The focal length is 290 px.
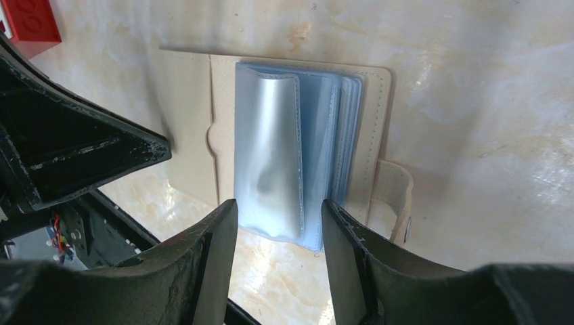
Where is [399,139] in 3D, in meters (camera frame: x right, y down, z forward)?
(0.050, -0.011, 0.131)

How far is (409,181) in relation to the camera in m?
0.133

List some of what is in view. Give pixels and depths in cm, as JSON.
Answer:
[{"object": "red block", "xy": [30, 28], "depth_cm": 25.5}]

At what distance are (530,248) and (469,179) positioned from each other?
0.035 m

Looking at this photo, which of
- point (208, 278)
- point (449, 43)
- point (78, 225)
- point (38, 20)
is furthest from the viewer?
point (78, 225)

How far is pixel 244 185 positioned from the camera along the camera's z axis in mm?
168

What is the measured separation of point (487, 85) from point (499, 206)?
0.048 meters

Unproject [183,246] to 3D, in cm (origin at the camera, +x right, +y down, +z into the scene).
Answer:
(-3.0, 2.4, 8.6)

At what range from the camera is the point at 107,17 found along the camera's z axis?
0.733 ft

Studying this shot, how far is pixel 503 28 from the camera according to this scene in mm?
101

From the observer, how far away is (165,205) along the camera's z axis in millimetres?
257

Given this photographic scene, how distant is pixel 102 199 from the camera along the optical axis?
1.091 feet

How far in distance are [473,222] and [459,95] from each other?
5.4cm

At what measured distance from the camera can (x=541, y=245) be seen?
0.369 feet

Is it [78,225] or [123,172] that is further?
[78,225]

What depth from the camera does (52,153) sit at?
0.533 feet

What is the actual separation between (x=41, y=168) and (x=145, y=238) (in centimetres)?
16.3
